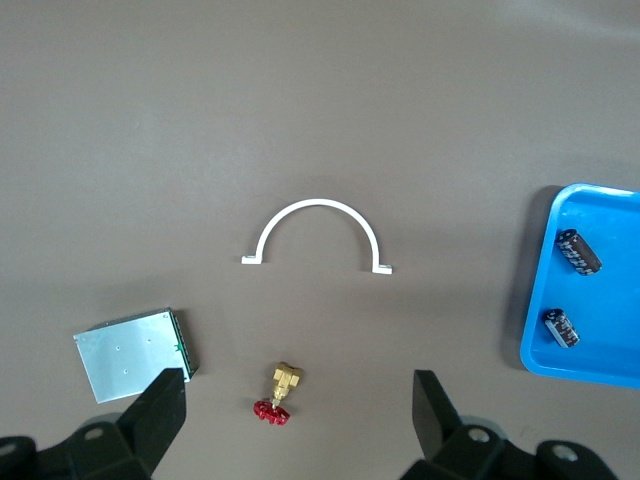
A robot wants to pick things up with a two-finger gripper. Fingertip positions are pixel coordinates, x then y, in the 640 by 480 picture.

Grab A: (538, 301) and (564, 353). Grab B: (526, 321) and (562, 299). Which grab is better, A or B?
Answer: A

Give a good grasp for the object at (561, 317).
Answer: [[539, 334], [570, 317]]

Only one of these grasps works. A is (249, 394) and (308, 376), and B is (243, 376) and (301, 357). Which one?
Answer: A

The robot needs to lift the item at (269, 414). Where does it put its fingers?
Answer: [[266, 383], [293, 394]]

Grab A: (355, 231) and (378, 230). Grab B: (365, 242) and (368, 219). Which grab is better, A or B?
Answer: A

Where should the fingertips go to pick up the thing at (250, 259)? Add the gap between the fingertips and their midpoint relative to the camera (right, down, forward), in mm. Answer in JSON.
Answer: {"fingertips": [[321, 212], [322, 191]], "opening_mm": 27, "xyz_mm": [-2, -56, 516]}

